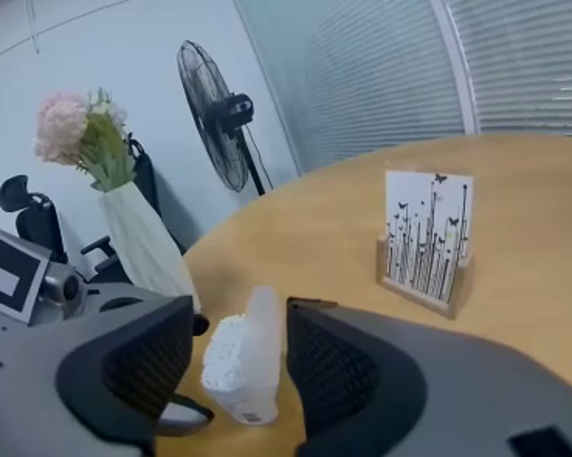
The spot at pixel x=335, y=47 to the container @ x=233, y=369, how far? approx. 1.085m
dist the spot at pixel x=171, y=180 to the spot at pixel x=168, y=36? approx. 1.002m
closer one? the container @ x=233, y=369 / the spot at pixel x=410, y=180 the container @ x=233, y=369
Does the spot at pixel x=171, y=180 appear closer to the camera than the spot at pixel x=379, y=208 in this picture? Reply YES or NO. NO
